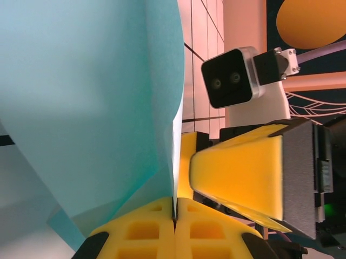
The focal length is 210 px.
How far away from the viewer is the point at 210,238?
7.4cm

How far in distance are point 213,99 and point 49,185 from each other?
0.452 ft

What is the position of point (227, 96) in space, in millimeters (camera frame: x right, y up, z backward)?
(45, 28, -175)

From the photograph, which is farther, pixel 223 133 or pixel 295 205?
pixel 223 133

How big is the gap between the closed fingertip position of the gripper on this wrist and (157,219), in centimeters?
2.3

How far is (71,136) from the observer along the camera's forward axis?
0.352 feet

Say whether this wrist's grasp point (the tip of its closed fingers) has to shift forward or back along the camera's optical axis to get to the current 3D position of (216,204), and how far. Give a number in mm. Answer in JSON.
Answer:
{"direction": "forward", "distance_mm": 73}

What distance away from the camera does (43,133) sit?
9.7 cm

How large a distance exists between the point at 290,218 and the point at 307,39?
0.63 m

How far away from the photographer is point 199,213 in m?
0.08

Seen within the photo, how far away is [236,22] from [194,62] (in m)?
0.38

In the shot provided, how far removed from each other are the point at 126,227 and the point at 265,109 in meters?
0.14

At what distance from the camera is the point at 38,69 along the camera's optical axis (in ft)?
0.31

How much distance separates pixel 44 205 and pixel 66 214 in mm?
13

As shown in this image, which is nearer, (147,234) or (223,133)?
(147,234)

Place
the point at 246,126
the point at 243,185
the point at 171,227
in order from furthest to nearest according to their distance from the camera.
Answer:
the point at 246,126 → the point at 243,185 → the point at 171,227

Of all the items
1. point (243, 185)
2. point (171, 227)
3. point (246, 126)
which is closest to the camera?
point (171, 227)

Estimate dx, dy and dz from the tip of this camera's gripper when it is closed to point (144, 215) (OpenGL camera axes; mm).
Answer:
(-11, 4, 19)

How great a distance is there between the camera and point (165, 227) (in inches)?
2.65

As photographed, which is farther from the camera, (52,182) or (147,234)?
(52,182)

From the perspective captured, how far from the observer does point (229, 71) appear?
16.8 centimetres

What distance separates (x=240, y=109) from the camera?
17.8cm

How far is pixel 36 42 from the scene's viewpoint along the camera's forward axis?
9.5 cm

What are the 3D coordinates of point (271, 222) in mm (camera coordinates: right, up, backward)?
(41, -38, -88)

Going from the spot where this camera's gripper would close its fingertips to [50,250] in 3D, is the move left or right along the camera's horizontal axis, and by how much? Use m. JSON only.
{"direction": "left", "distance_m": 0.059}

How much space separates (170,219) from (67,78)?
85 mm

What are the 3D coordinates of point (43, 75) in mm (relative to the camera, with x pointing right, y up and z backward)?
(-59, 26, -98)
